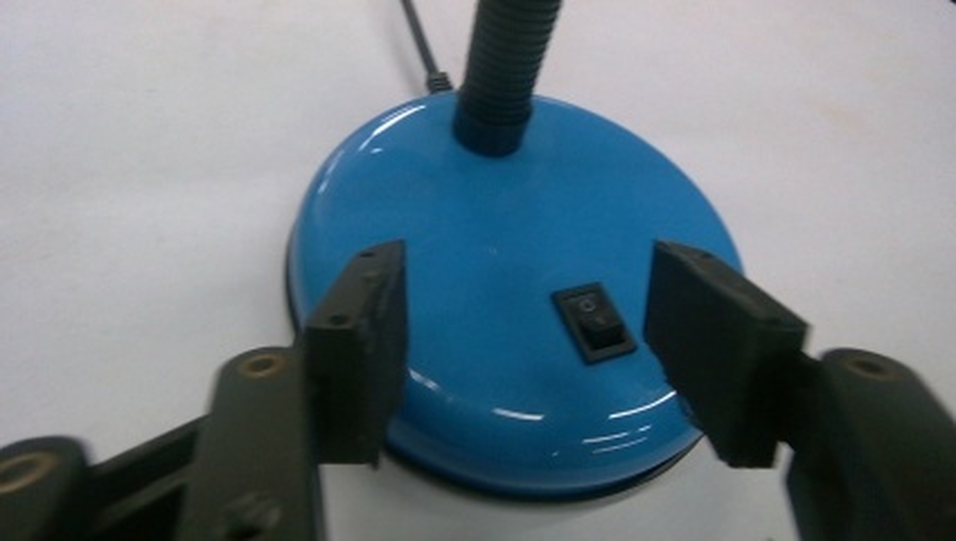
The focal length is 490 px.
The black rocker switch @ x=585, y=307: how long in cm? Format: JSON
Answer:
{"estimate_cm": 2.0}
